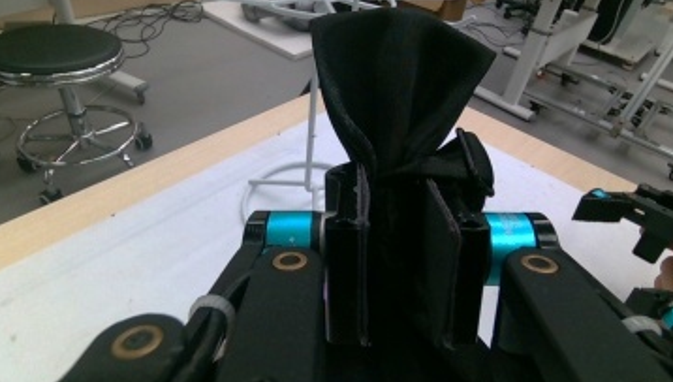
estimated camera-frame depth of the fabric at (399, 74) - 8.7 cm
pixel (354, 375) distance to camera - 8.6 cm
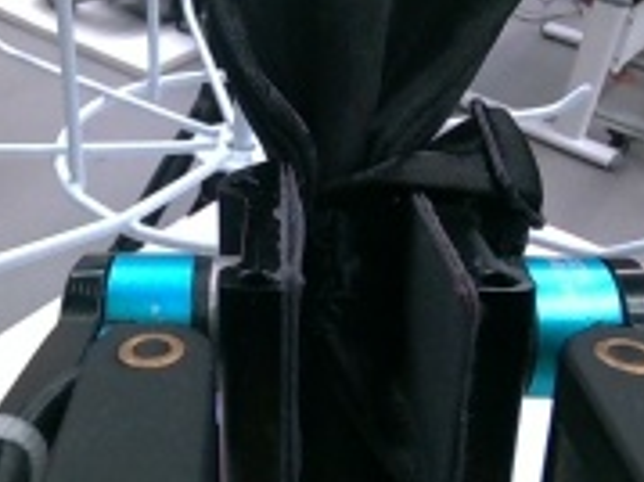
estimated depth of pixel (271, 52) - 8.7 cm
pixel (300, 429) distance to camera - 9.1 cm
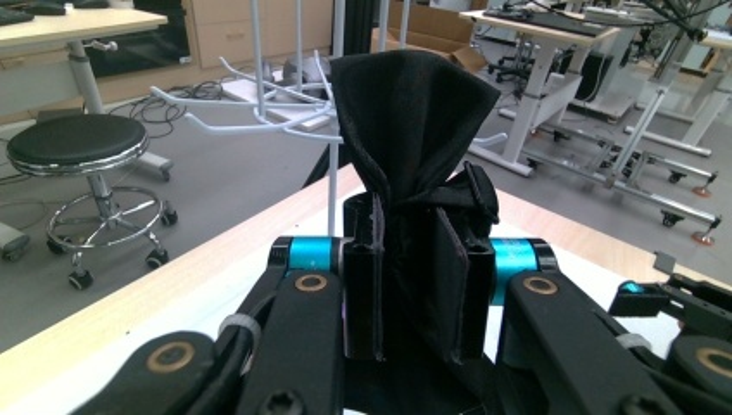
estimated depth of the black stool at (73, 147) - 95.3 cm
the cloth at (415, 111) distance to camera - 8.7 cm
